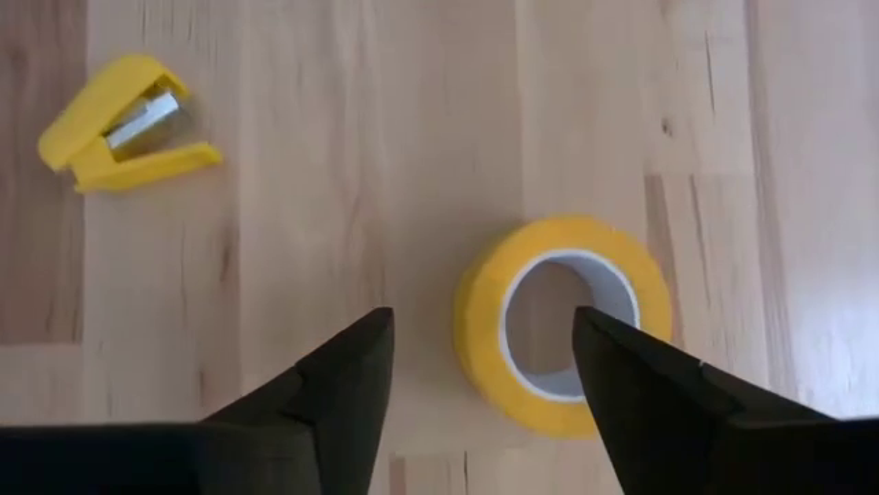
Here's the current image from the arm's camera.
### What left-right shift would put the TCP in line with the yellow stapler at (121, 127) in cm? Leave out the unit. Positive means right.
-10.0

### Looking down the gripper's axis, how far ahead of the tips is the yellow stapler at (121, 127) in cm? Leave out the unit.
2.9

